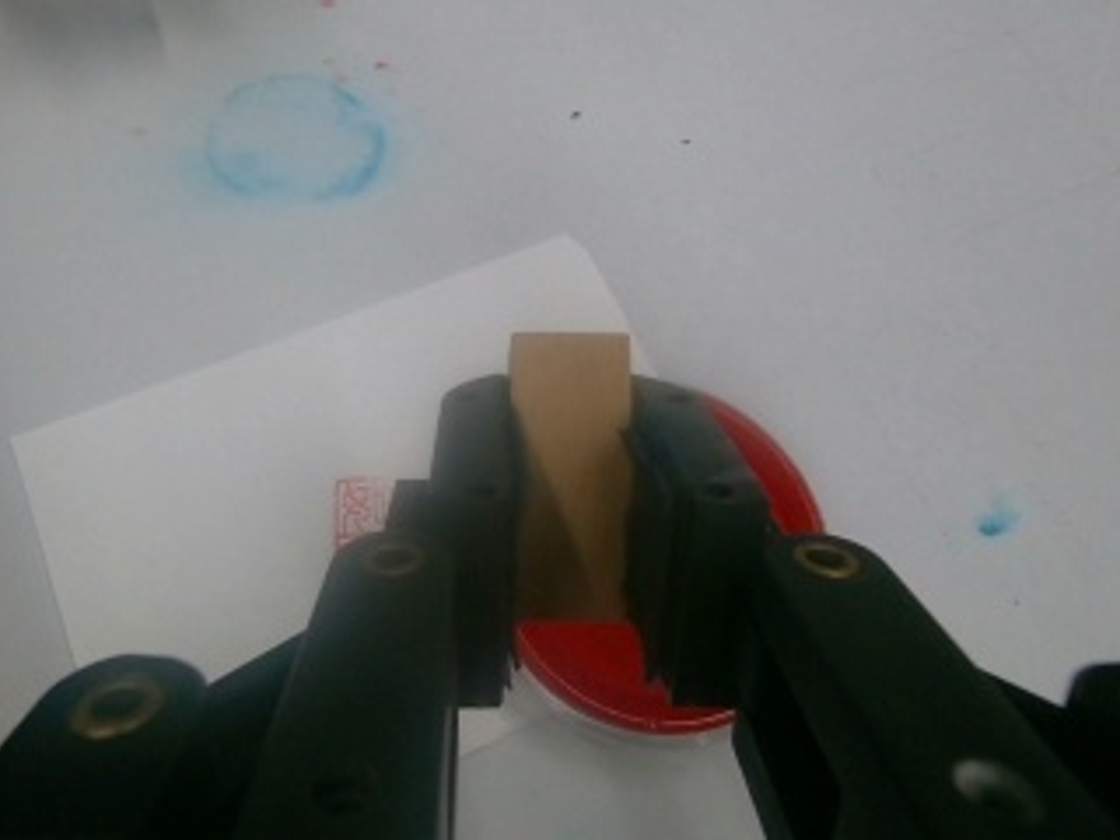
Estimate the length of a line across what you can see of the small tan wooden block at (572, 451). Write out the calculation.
Physical span ~ 3.5 cm
Edges: (569, 332), (577, 616)
Span in pixels = sqrt((577 - 569)**2 + (616 - 332)**2) = 284 px
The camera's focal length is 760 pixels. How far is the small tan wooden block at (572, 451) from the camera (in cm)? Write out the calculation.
Depth = focal length * physical span / span in pixels = 760 * 3.5 / 284 = 9.4 cm
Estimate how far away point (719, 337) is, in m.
0.200
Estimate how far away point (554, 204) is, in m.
0.210
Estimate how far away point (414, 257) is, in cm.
19.9
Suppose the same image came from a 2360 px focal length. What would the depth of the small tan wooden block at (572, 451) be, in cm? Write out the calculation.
Depth = focal length * physical span / span in pixels = 2360 * 3.5 / 284 = 29.1 cm
